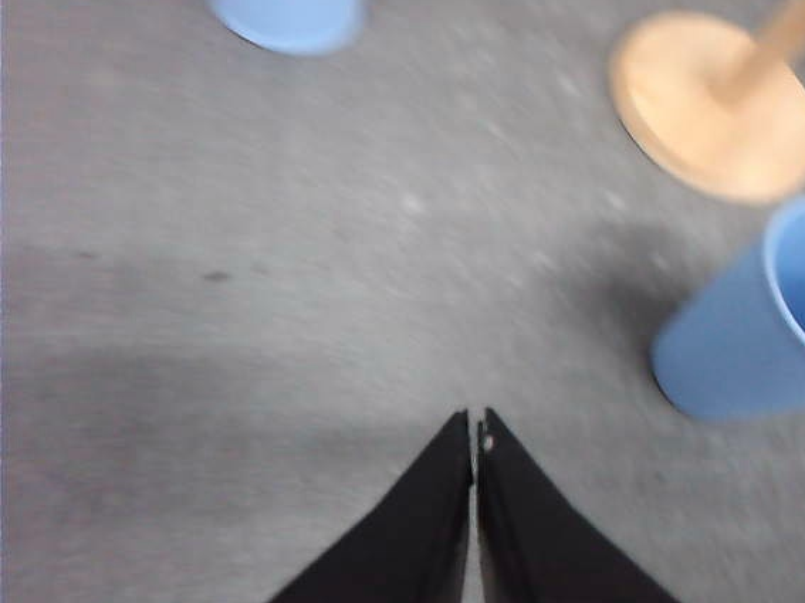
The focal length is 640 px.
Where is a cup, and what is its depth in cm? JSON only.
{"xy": [753, 324], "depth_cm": 25.7}
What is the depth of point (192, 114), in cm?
33.6
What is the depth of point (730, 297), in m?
0.273
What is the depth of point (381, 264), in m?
0.326
